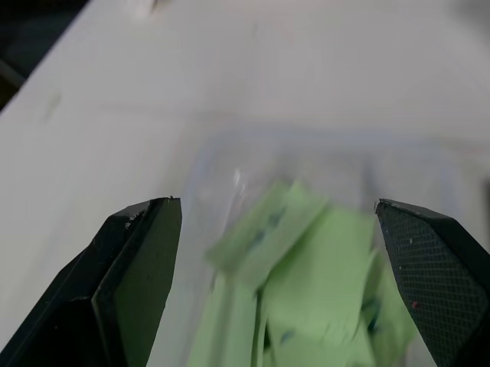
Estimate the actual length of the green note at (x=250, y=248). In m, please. 0.082 metres
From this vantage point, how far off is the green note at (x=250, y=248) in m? 0.197 metres
